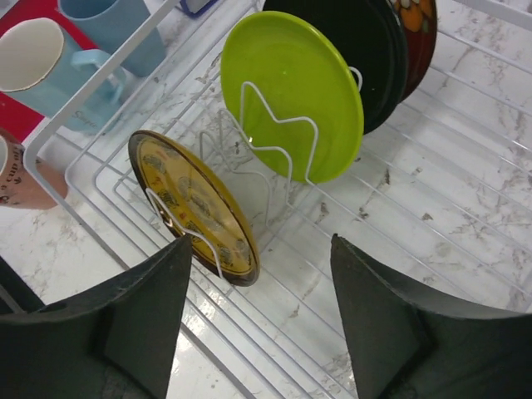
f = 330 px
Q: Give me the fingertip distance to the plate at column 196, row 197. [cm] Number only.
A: 14
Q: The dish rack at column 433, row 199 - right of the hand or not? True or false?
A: true
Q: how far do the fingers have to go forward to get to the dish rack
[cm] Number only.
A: 12
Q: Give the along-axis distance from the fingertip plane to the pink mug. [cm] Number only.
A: 14
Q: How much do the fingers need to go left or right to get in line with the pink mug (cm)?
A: left: 24
